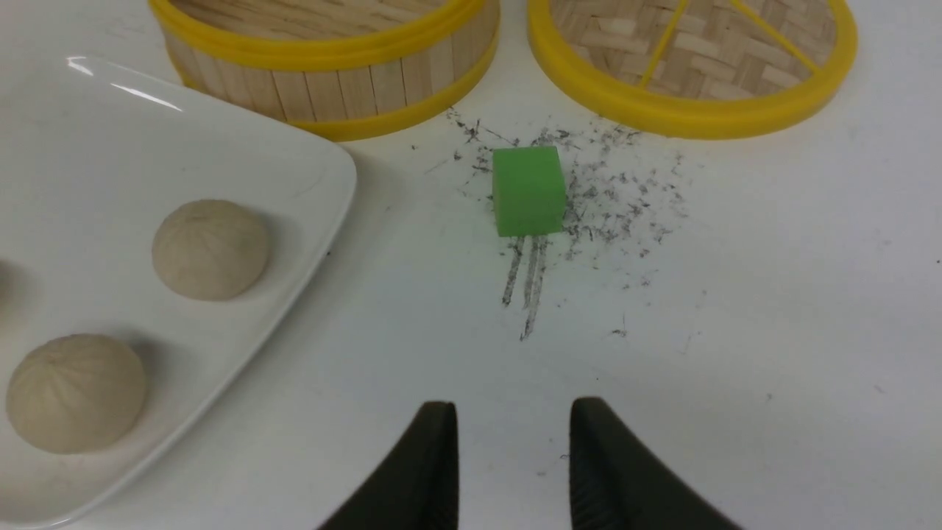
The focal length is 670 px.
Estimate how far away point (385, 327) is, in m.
0.331
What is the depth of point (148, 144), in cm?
39.5
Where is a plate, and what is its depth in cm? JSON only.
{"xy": [126, 146], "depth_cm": 39.4}
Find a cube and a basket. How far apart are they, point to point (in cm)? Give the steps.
Cube: at (528, 171), depth ≈ 34.6 cm
Basket: at (348, 67), depth ≈ 36.6 cm
Offset in the image plane ≈ 11.4 cm
Depth offset = 36.6 - 34.6 = 2.0 cm
Distance = sqrt(offset in the image plane^2 + depth offset^2) = sqrt(11.4^2 + 2.0^2) = 11.6 cm
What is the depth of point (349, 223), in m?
0.370
